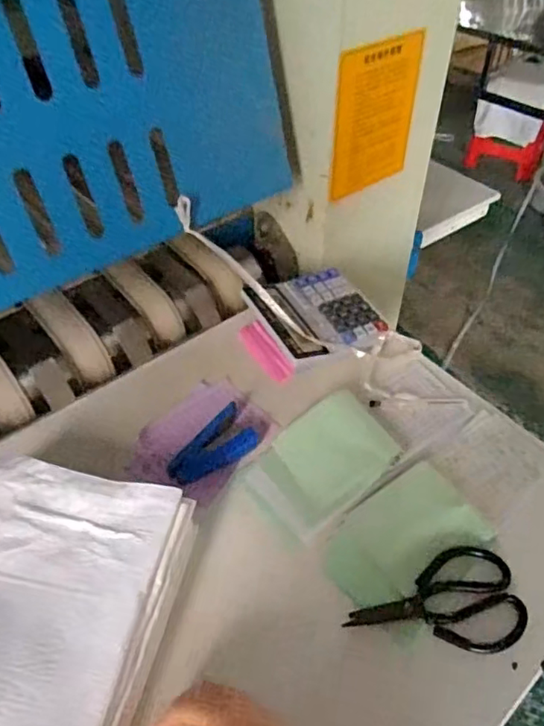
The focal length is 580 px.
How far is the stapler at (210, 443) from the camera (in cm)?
66.1
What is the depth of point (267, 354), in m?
0.762
